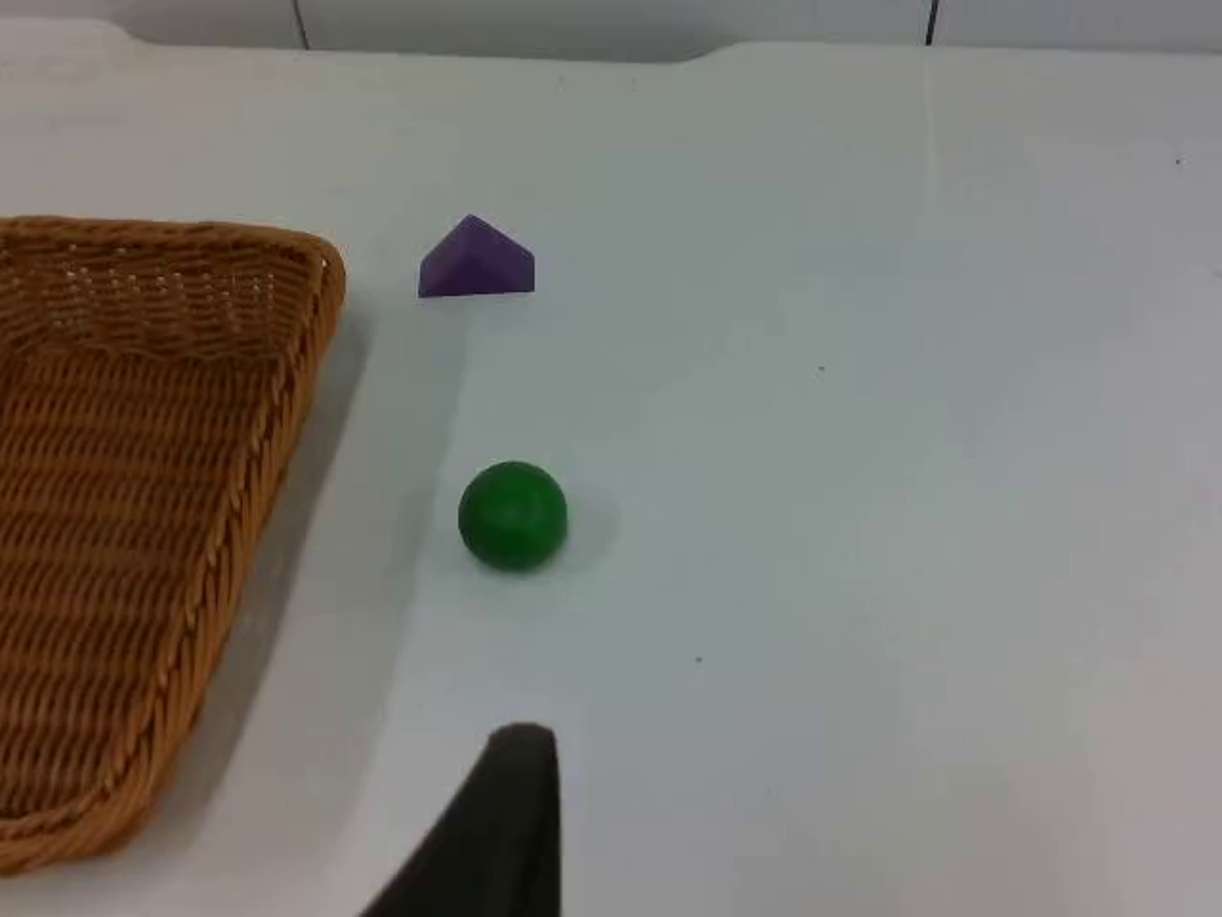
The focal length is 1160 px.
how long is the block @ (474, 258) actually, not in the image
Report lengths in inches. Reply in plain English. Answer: Physically, the block @ (474, 258) is about 2.2 in in length.
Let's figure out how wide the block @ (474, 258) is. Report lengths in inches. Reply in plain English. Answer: The real width of the block @ (474, 258) is roughly 1.5 in.
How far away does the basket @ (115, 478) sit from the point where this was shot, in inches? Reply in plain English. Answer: The scene depth at the basket @ (115, 478) is 20.0 in.
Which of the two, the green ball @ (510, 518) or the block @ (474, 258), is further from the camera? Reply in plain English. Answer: Of the green ball @ (510, 518) and the block @ (474, 258), the more distant from the viewpoint is the block.
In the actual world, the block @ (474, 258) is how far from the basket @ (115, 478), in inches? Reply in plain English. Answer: Between the block @ (474, 258) and the basket @ (115, 478), the distance is 7.7 in.
